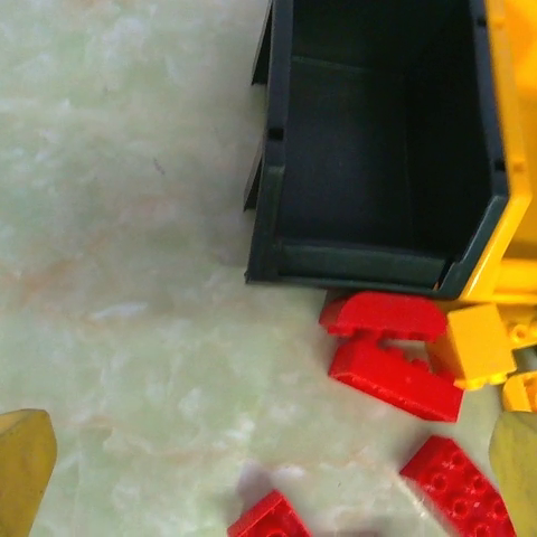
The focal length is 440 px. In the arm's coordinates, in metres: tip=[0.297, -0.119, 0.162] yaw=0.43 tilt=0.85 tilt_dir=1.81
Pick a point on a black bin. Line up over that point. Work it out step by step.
Black bin: pixel (378, 145)
Going straight down, the gripper lands at: (212, 409)
Offset right in the picture ≈ 0.103 m
Offset up in the picture ≈ 0.171 m
Picture right, in the arm's axes = (cos(yaw), sin(yaw)) = (cos(0.43), sin(0.43)) = (0.909, 0.417)
Picture up, in the arm's axes = (-sin(yaw), cos(yaw)) = (-0.417, 0.909)
Move = offset right · picture right + offset up · picture up = 0.103 · (0.909, 0.417) + 0.171 · (-0.417, 0.909) = (0.022, 0.198) m
Target = tip + move = (0.297, -0.119) + (0.022, 0.198) = (0.319, 0.079) m
Length of the move = √(0.022² + 0.198²) = 0.199 m
Already lined up (within 0.02 m)? 0.199 ≥ 0.02, so no
